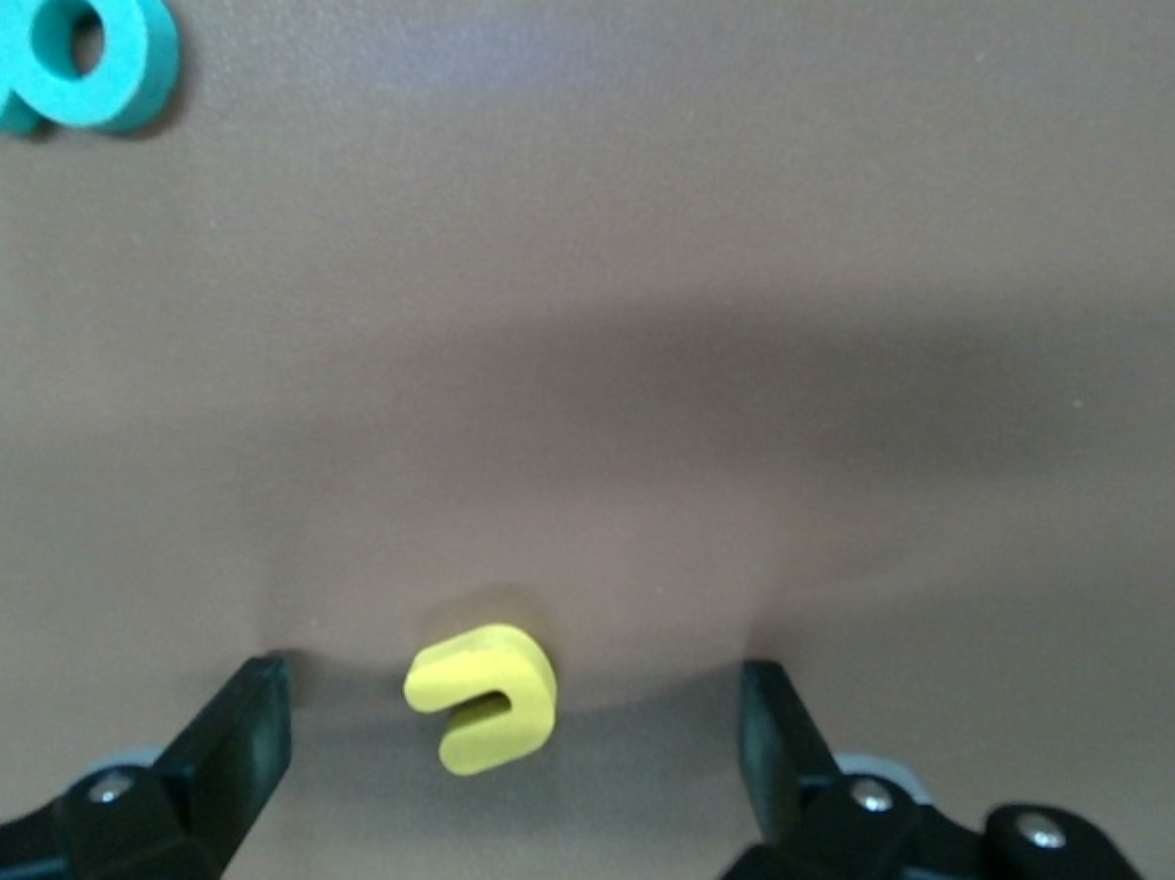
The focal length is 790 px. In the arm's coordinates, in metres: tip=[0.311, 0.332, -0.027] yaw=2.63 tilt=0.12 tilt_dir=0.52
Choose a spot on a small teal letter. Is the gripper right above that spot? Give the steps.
Small teal letter: pixel (15, 75)
Spot straight below the gripper: (519, 682)
Offset right in the image ≈ -0.069 m
Offset up in the image ≈ 0.116 m
Image right, in the arm's axes = (cos(yaw), sin(yaw)) = (cos(2.63), sin(2.63)) = (-0.872, 0.490)
Image up, in the arm's axes = (-sin(yaw), cos(yaw)) = (-0.490, -0.872)
Move = offset right * image right + offset up * image up = -0.069 * (-0.872, 0.490) + 0.116 * (-0.490, -0.872) = (0.003, -0.135) m
Target = tip + move = (0.311, 0.332) + (0.003, -0.135) = (0.314, 0.197) m
Distance to move = sqrt(0.003^2 + (-0.135)^2) = 0.135 m
Lined up (within 0.02 m)? 0.135 >= 0.02, so no
